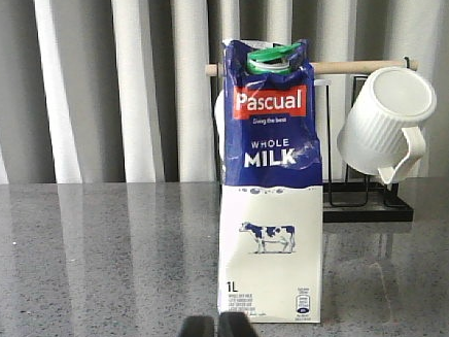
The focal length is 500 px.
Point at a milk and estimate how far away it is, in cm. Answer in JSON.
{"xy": [272, 181], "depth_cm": 33.1}
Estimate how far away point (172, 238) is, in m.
0.544
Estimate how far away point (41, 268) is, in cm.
47.9
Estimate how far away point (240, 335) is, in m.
0.100
